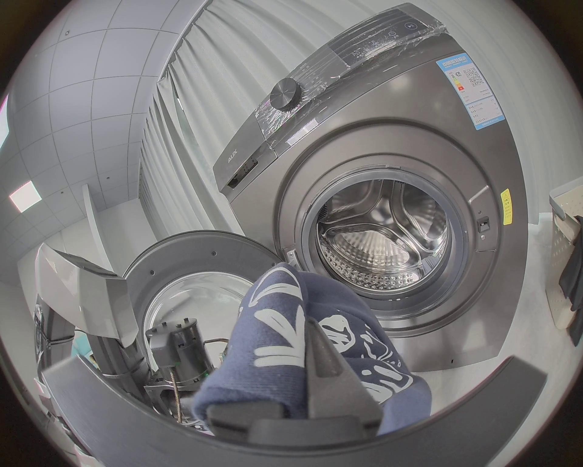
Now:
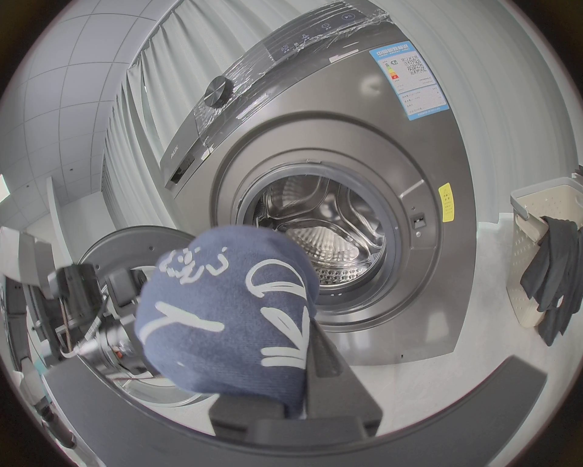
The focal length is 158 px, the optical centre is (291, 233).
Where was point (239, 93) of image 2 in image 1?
[311, 96]
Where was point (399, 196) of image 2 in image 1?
[468, 201]
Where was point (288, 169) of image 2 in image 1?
[366, 174]
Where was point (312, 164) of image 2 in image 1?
[391, 169]
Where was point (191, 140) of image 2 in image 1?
[255, 143]
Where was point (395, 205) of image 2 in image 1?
[464, 209]
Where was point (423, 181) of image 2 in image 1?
[487, 187]
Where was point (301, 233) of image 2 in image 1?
[351, 238]
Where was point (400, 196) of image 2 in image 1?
[469, 201]
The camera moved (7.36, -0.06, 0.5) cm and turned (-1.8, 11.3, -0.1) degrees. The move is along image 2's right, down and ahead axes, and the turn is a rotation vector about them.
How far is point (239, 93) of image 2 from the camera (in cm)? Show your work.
In image 1: (311, 96)
Lens distortion: too large to triangulate
Depth by eye ≈ 18.9 cm
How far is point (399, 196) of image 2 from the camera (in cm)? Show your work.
In image 1: (468, 201)
Lens distortion: too large to triangulate
Depth by eye ≈ 19.5 cm
